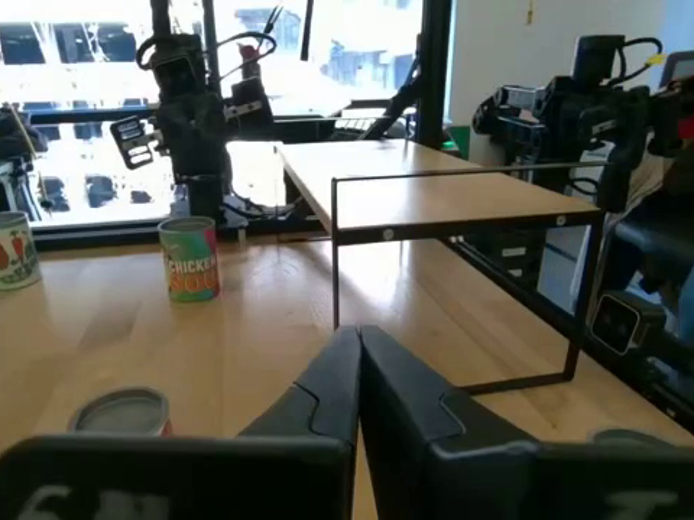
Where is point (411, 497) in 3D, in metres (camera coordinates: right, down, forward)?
(0.009, 0.033, 0.065)

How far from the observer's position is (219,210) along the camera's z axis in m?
0.730

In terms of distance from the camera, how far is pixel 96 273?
601 millimetres

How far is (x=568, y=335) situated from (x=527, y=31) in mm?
1882

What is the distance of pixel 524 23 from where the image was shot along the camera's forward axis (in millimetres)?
1954

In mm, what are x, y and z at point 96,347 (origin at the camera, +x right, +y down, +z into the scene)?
(-245, 85, 436)

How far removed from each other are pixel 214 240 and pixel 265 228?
225 millimetres

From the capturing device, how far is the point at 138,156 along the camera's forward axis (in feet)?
1.752

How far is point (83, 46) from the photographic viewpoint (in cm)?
141.1

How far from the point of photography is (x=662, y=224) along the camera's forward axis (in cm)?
137.6

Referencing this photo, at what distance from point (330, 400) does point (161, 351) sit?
1.344 feet

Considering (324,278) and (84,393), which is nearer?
(84,393)

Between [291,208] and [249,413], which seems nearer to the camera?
[249,413]

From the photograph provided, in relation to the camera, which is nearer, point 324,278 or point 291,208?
point 324,278

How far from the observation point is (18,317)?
19.26 inches

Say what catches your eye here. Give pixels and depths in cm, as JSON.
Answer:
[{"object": "table", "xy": [62, 340], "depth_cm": 44.6}, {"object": "pink-sided can", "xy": [190, 259], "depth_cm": 51.4}]

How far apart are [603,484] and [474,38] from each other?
2170 millimetres

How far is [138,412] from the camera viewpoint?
0.312 m
